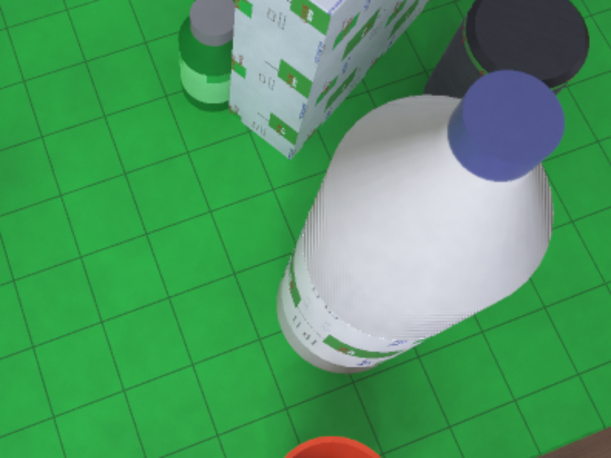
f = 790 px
What depth would a depth sensor at the camera report for the bottle near (207, 53), in metres? Just the number.
=> 0.49
How far is the spot at pixel (460, 264) from where the picture was taken, in metres? Just the number.
=> 0.28
please estimate depth for the spot at pixel (553, 37)
Use metres. Just the number.
=> 0.48
